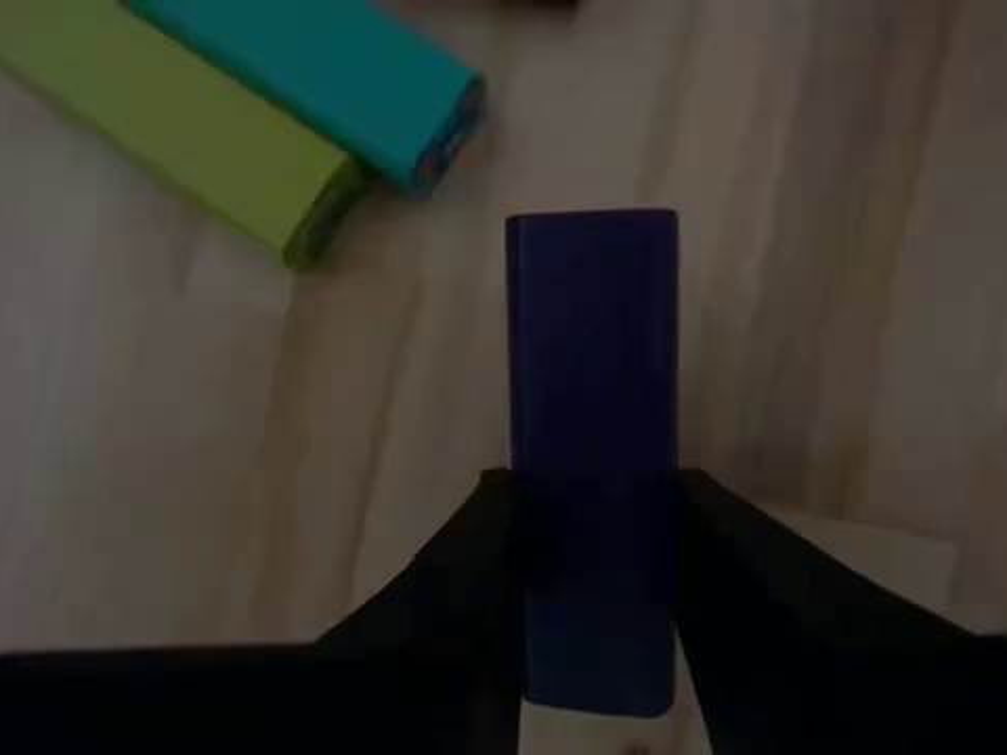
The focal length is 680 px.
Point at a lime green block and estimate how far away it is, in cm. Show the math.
Pixel: (194, 126)
Edges: (137, 158), (203, 61)
Size in pixels = √((203 - 137)² + (158 - 61)²) = 117 px
True size ≈ 2.2 cm
Distance from the camera = focal length × true size / size in pixels = 680 × 2.2 / 117 = 12.8 cm
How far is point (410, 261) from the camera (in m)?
0.14
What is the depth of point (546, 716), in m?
0.13
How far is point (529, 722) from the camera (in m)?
0.13
